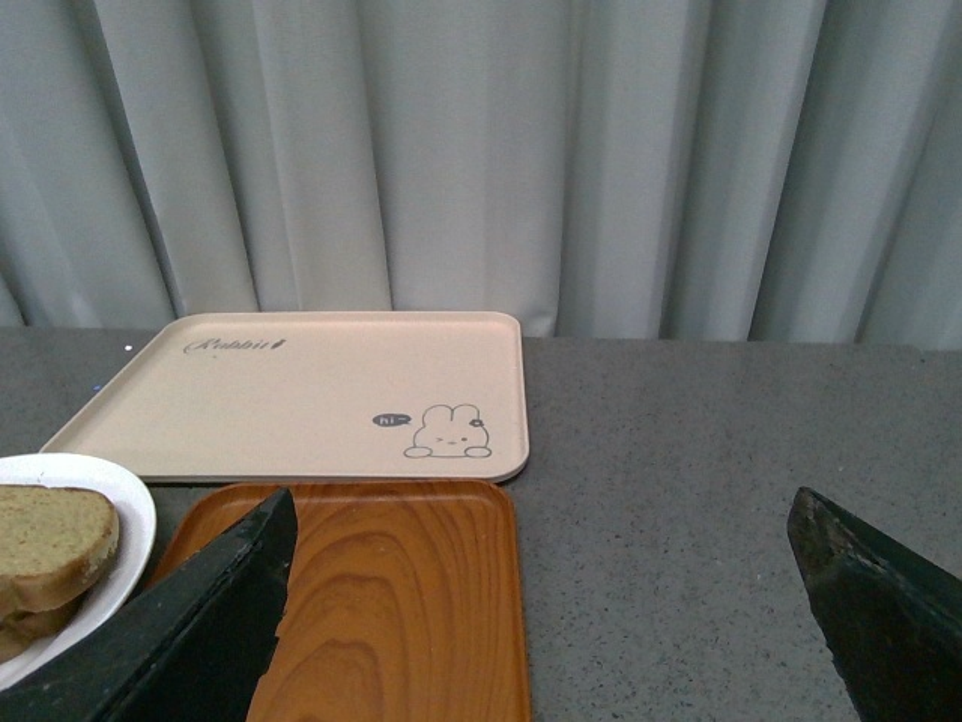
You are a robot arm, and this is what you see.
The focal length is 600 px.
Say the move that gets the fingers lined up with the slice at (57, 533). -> Left: 10.1 inches / down: 7.4 inches
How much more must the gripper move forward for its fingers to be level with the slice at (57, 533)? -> ~6.9 inches
